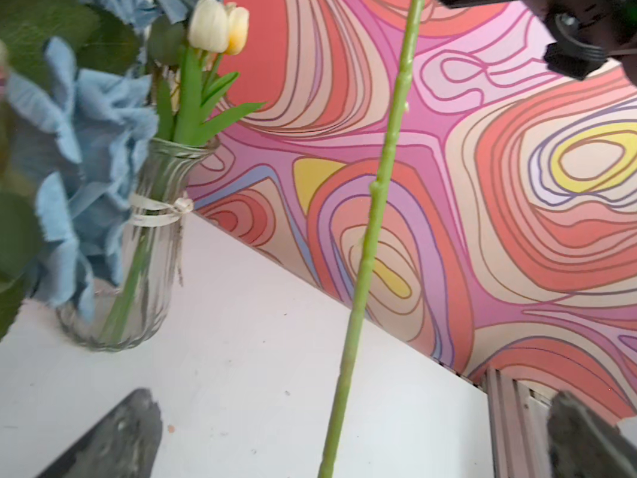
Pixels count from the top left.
lateral correction for the vase located at (130,314):
left
the vase located at (130,314) offset from fingertips along pointing direction (cm):
23.4
